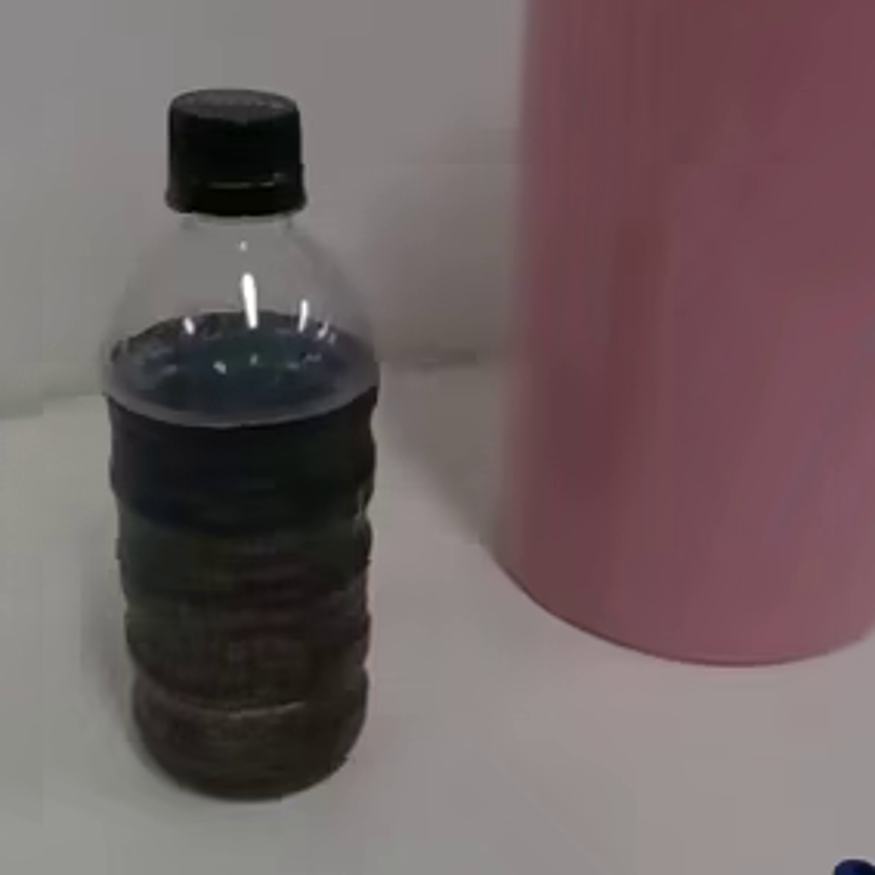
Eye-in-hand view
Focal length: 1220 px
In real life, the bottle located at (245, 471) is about 18.5 centimetres long.
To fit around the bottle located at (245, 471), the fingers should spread 6.5 centimetres.
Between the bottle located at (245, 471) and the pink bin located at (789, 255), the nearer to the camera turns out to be the bottle.
